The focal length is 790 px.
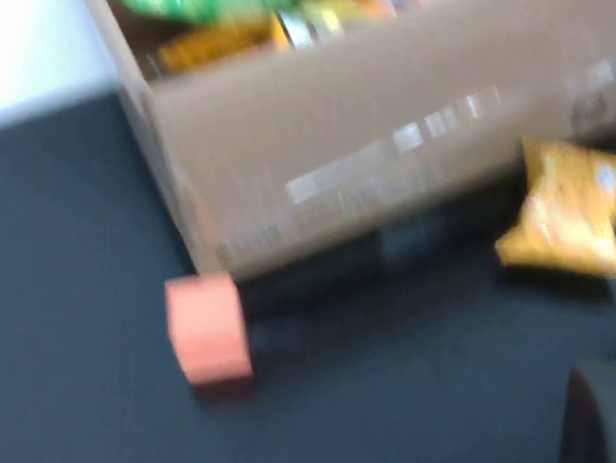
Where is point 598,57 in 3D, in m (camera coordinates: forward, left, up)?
(0.485, -0.178, 0.107)

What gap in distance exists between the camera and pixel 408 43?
0.412m

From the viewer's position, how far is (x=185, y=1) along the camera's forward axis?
48.1cm

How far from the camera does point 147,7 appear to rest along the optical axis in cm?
48.0

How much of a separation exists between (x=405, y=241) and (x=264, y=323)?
0.352 ft

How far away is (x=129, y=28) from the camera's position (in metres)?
0.579

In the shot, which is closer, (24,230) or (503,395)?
(503,395)

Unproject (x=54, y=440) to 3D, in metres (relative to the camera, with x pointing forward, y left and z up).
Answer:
(0.438, 0.138, -0.113)

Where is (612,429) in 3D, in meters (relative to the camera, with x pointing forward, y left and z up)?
(0.091, -0.035, -0.022)

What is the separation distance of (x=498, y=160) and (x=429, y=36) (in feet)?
0.452

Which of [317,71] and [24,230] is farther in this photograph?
[24,230]

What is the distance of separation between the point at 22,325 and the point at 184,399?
4.60 inches

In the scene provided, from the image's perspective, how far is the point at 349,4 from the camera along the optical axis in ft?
1.670

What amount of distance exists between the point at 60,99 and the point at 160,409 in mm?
289

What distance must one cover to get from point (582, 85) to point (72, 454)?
37.4cm

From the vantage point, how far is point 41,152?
584mm

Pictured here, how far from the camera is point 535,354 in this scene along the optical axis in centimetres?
45.5

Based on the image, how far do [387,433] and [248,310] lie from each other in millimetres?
115

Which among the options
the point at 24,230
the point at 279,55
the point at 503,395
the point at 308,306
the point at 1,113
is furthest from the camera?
the point at 1,113

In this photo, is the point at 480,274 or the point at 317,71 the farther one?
the point at 480,274

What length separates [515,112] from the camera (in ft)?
1.612

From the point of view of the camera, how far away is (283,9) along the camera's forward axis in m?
0.510

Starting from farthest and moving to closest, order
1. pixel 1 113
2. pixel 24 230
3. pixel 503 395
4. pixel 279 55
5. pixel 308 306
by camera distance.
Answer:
1. pixel 1 113
2. pixel 24 230
3. pixel 308 306
4. pixel 503 395
5. pixel 279 55
